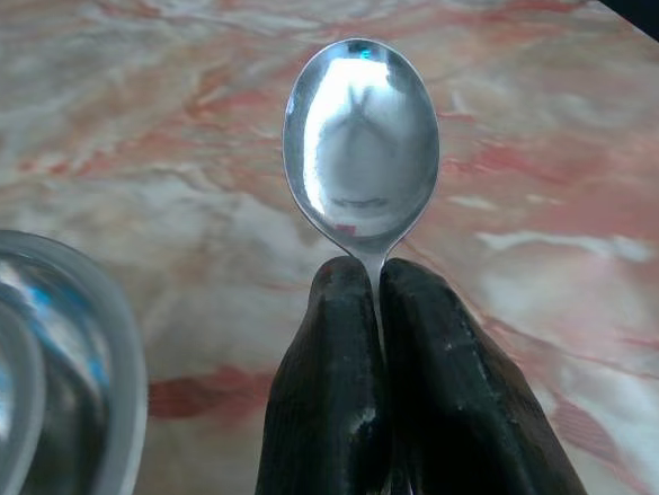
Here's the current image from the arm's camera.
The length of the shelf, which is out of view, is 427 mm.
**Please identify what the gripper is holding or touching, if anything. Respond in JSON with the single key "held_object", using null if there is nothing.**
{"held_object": "metal spoon"}

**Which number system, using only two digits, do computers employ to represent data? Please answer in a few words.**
The binary system

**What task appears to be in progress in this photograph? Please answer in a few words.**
Picking up or moving a spoon

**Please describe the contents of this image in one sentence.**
Two black gripper fingers hold a shiny metal spoon above a surface with a red, white and beige marbled pattern, with part of a round metal dish visible at the lower left.

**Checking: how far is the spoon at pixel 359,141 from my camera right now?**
Around 11.8 cm.

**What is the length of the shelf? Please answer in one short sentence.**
The shelf is 427 mm long.

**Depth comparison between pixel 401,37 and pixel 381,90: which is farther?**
I'd go with pixel 401,37.

